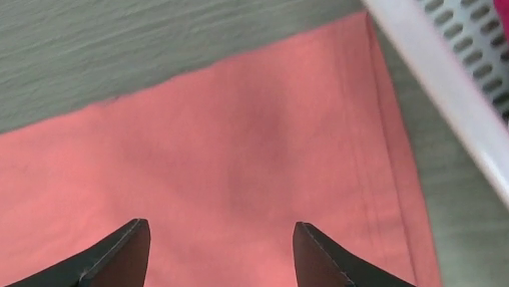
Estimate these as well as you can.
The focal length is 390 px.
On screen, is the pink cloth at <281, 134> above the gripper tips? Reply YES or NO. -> YES
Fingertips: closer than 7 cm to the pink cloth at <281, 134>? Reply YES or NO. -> NO
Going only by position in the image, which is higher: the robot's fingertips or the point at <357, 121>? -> the point at <357, 121>
